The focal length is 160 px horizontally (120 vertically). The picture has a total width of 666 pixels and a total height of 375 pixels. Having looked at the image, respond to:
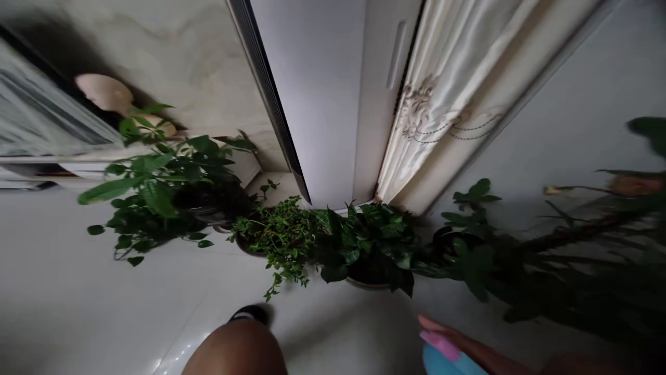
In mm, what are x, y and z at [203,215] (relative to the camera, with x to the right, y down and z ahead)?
(-529, 166, 705)

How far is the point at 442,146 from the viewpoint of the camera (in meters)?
0.411

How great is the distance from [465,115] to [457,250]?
1.315ft

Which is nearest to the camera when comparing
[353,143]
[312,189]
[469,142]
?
[469,142]

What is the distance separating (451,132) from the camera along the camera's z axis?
1.237 feet

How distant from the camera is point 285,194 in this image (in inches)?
39.15

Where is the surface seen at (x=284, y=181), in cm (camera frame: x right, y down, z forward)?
(-28.4, -4.2, 113.1)

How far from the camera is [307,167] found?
58.6cm

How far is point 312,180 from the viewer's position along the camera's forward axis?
2.121ft

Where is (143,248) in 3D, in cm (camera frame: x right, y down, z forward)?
(-90.4, 41.0, 80.4)

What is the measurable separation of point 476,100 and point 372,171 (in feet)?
1.348

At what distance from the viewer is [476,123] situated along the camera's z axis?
13.27 inches

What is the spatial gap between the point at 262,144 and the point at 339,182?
0.707m

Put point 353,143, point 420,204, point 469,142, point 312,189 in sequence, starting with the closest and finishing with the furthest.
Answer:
1. point 469,142
2. point 353,143
3. point 420,204
4. point 312,189

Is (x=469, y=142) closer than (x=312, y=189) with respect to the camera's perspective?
Yes

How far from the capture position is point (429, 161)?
1.484 feet

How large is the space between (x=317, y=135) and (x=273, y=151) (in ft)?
2.236

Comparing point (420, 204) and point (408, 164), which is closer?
point (408, 164)

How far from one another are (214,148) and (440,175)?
35.29 inches

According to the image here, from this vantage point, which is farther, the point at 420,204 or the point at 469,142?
the point at 420,204

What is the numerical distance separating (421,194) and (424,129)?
304 mm

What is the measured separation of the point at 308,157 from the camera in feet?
1.790

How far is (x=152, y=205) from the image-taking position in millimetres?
475
